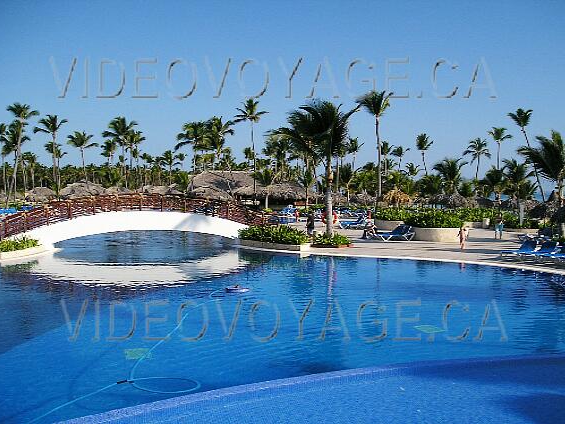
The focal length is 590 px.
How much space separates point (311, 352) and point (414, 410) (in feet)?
10.4

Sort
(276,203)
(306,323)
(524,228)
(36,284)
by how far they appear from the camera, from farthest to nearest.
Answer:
(276,203) → (524,228) → (36,284) → (306,323)

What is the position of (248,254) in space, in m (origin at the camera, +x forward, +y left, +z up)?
(25.03, 1.44, -1.80)

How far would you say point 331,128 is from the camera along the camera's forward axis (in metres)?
25.6

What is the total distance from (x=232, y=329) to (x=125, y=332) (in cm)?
224

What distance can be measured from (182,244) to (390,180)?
137 feet

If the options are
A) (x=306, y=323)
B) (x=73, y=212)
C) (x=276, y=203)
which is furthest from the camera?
(x=276, y=203)

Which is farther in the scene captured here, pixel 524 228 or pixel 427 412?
pixel 524 228

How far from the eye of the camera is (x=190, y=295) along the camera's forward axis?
16.2 metres

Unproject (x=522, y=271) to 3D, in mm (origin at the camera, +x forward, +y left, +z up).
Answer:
(19284, -7906, -1960)

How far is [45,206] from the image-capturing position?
2544cm

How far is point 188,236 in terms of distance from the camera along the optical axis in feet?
117

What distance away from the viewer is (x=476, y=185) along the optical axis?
65.4m

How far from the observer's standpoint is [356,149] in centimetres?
7553

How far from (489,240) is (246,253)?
40.1 feet

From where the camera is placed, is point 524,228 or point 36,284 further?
point 524,228

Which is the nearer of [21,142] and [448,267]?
[448,267]

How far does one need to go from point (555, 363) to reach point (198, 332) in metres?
6.82

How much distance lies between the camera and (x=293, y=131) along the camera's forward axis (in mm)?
26761

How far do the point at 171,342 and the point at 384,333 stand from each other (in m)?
4.30

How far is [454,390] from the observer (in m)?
8.65

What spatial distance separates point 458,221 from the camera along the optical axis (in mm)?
28088

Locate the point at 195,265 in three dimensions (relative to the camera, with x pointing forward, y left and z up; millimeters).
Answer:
(22218, 3267, -2010)
